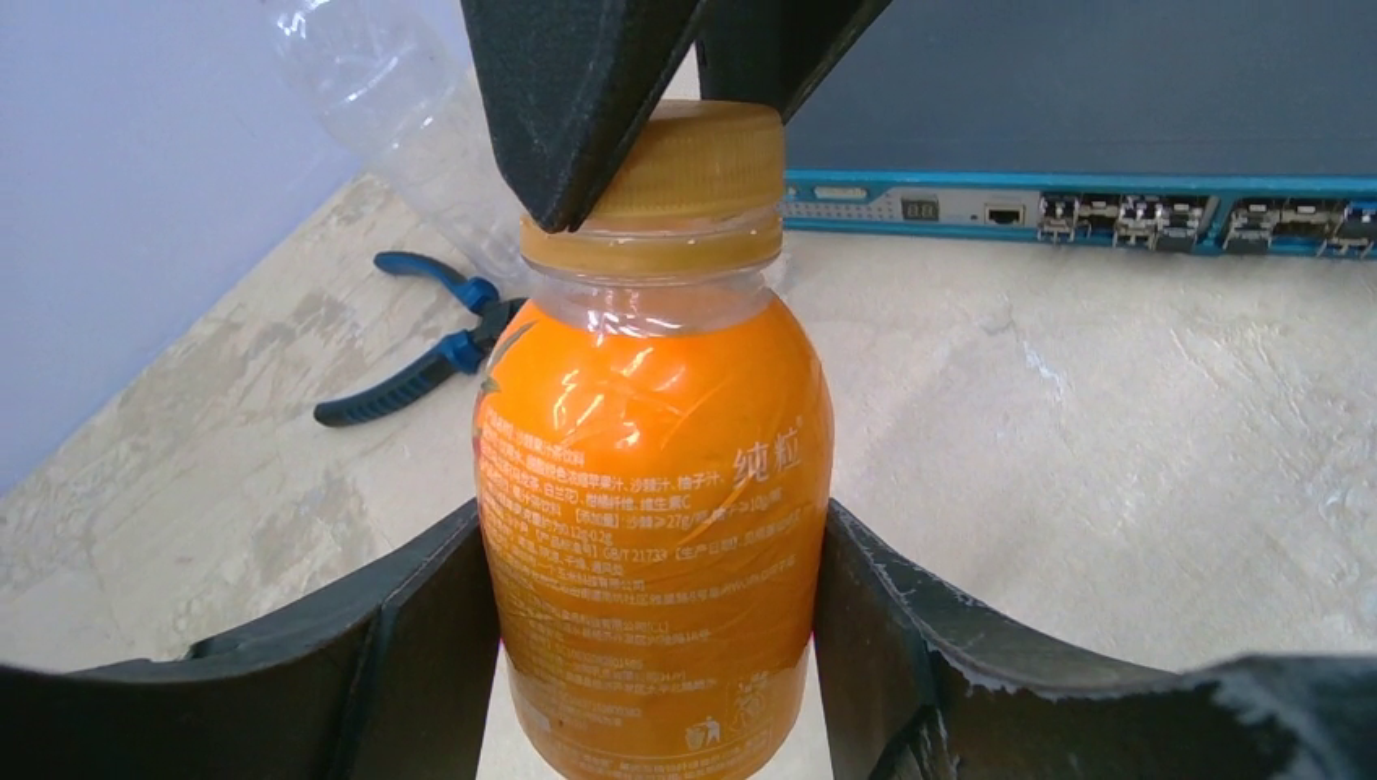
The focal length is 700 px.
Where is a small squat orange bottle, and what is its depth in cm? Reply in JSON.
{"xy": [651, 415], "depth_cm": 9.5}
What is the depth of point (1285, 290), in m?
0.27
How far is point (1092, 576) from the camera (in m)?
0.25
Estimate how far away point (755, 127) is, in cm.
9.2
